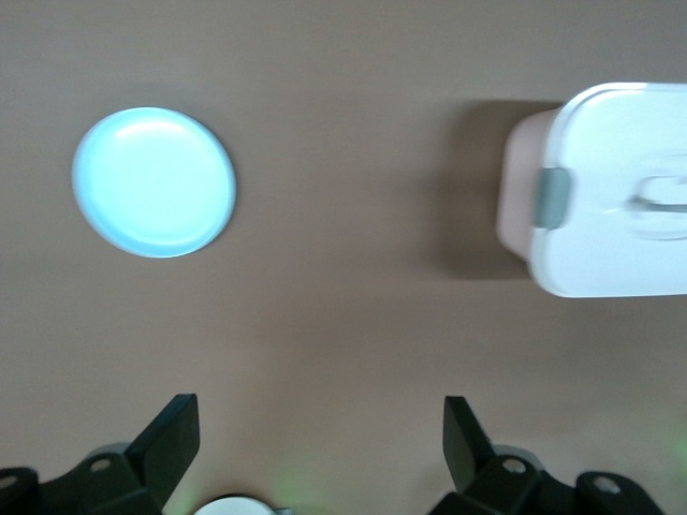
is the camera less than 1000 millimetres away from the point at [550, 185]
Yep.

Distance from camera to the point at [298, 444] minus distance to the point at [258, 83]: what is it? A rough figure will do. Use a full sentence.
Taking the point at [258, 83] as the reference, the point at [298, 444] is farther away by 165 millimetres.

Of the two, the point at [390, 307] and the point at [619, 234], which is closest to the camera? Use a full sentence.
Between the point at [390, 307] and the point at [619, 234], the one more in the foreground is the point at [619, 234].

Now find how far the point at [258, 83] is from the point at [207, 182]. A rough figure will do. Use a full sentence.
Taking depth into account, the point at [207, 182] and the point at [258, 83] are 140 millimetres apart.

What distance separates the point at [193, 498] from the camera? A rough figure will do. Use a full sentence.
The point at [193, 498] appears at a camera distance of 682 millimetres.

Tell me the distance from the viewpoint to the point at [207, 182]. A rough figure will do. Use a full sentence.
The estimated depth of the point at [207, 182] from the camera is 532 millimetres.

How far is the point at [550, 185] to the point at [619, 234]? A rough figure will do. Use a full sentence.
The 3D distance between the point at [550, 185] and the point at [619, 234] comes to 112 millimetres.

